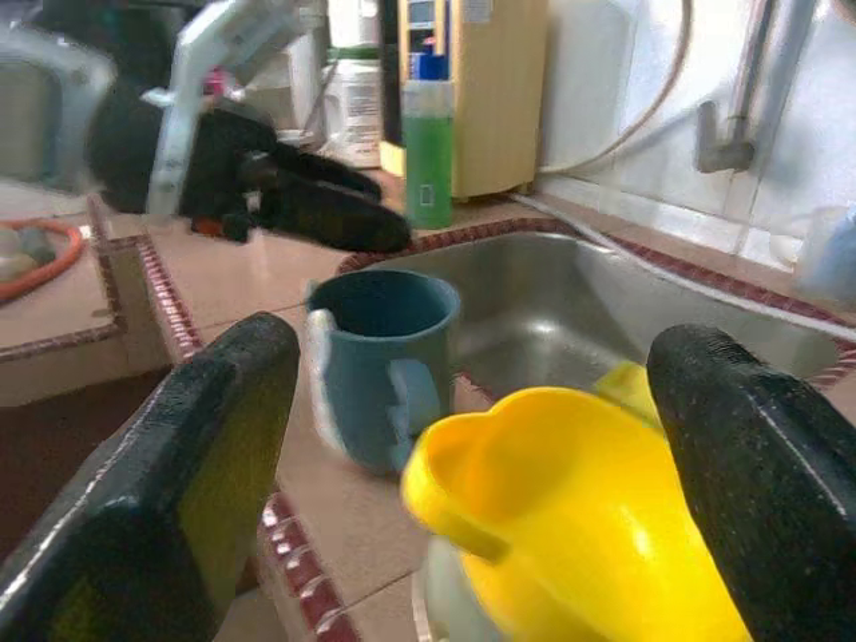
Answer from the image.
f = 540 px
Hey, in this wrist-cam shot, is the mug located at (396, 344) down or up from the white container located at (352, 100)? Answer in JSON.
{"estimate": "down"}
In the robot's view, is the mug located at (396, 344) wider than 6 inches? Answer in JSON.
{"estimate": false}
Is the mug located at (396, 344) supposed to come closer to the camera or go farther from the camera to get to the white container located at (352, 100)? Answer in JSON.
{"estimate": "farther"}
